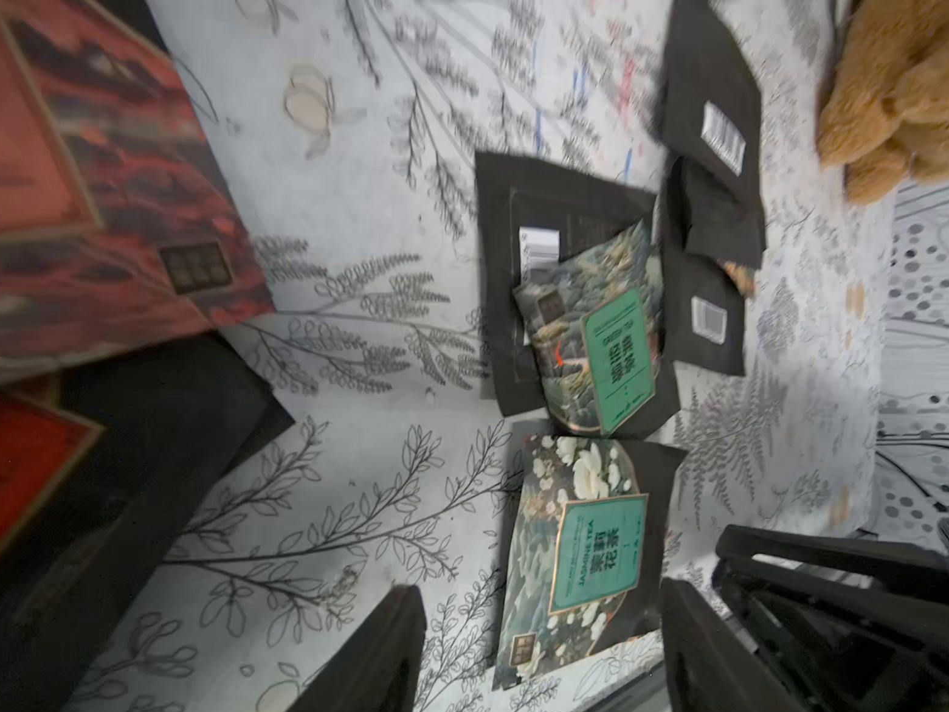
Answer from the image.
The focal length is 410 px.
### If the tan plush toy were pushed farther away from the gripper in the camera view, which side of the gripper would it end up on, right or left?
Right

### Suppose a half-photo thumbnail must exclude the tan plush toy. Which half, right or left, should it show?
Left

